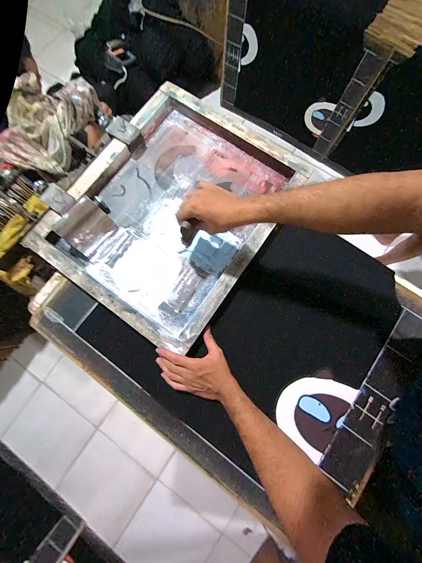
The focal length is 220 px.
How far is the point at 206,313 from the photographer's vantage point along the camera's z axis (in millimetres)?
483

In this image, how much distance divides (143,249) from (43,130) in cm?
39.9

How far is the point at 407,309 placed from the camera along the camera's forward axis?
1.667 ft

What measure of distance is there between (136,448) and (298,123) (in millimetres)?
2064

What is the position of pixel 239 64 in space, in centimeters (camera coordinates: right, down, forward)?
(16.2, -121.9, 122.8)

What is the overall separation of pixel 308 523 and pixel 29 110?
37.02 inches

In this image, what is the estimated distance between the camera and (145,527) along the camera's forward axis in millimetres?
1068

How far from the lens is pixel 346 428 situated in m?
0.464

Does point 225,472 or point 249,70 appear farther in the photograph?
point 249,70

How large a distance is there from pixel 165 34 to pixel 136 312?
5.622 ft

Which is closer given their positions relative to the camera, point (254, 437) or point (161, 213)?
point (254, 437)

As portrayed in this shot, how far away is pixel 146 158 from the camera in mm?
599

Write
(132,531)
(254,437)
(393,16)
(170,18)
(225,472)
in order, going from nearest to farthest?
1. (254,437)
2. (225,472)
3. (393,16)
4. (132,531)
5. (170,18)

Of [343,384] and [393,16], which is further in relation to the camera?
[393,16]

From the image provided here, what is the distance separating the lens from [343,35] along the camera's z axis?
90.8 cm

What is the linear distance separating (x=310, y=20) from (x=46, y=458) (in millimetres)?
2429

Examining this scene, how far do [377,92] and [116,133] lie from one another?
119.0 centimetres

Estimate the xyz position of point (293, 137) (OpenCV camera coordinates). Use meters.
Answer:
(0.526, -0.916, 1.391)

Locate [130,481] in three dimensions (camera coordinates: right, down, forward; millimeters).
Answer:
(-451, 1127, 1229)

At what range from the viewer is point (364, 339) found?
0.515 m

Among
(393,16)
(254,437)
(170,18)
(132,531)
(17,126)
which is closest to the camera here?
(254,437)

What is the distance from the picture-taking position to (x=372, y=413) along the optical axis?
466 millimetres

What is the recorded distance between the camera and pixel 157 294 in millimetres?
523
